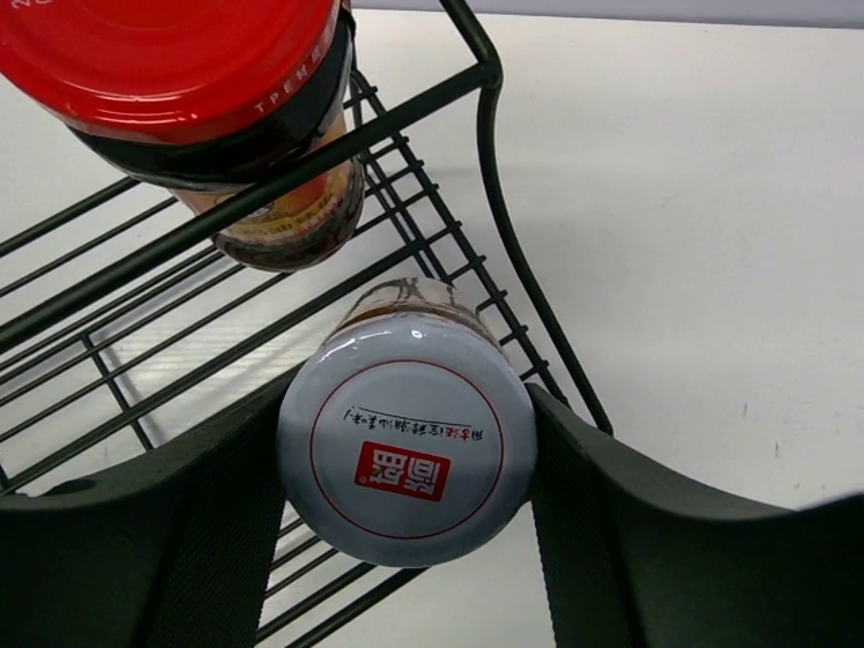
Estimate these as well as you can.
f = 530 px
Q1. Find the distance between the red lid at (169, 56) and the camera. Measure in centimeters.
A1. 8.7

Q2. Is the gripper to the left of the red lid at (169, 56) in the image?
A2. No

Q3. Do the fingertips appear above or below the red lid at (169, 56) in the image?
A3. Below

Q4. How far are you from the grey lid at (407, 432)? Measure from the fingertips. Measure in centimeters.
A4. 3.6

